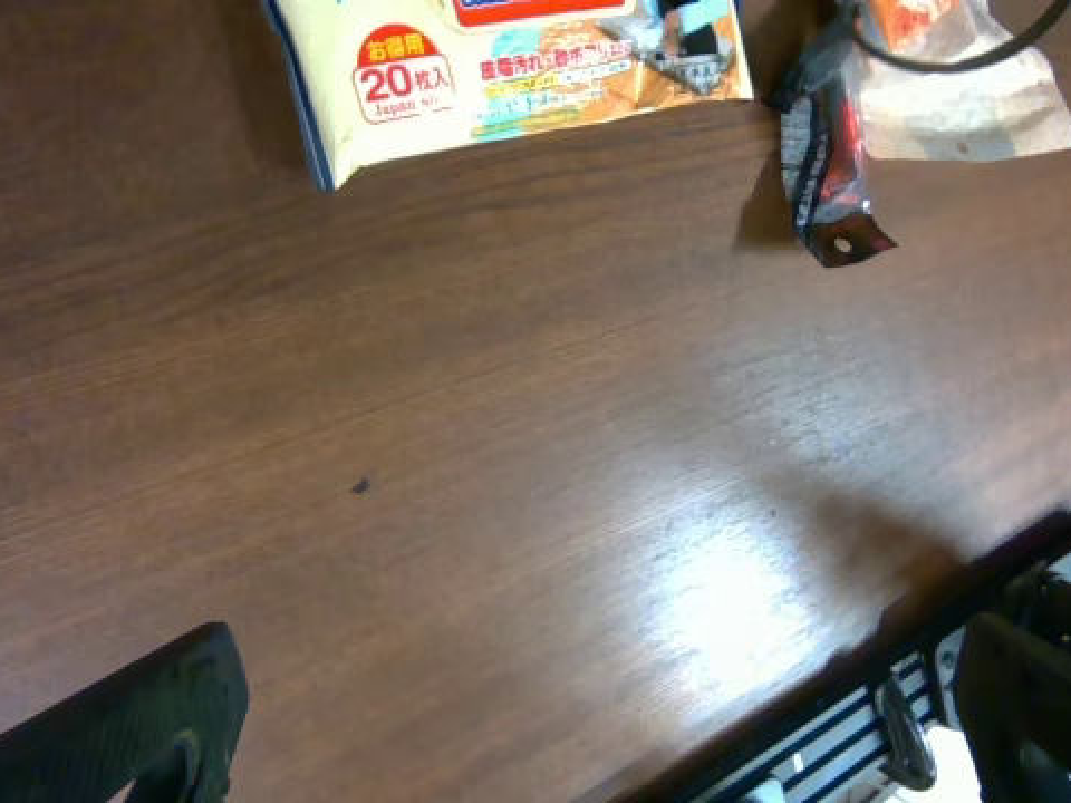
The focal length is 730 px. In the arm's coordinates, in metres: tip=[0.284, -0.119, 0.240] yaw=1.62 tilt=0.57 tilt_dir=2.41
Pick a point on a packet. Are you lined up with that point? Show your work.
Packet: at (427, 76)
Where the gripper would land: (367, 443)
Gap right in the image ≈ 0.021 m
Gap up in the image ≈ 0.153 m
Image right, in the arm's axes = (cos(yaw), sin(yaw)) = (cos(1.62), sin(1.62)) = (-0.049, 0.999)
Image up, in the arm's axes = (-sin(yaw), cos(yaw)) = (-0.999, -0.049)
Move = gap right · image right + gap up · image up = 0.021 · (-0.049, 0.999) + 0.153 · (-0.999, -0.049) = (-0.154, 0.013) m
Goal = tip + move = (0.284, -0.119) + (-0.154, 0.013) = (0.130, -0.106) m
Length of the move = √((-0.154)² + 0.013²) = 0.155 m
Lined up (within 0.02 m)? 0.155 ≥ 0.02, so no
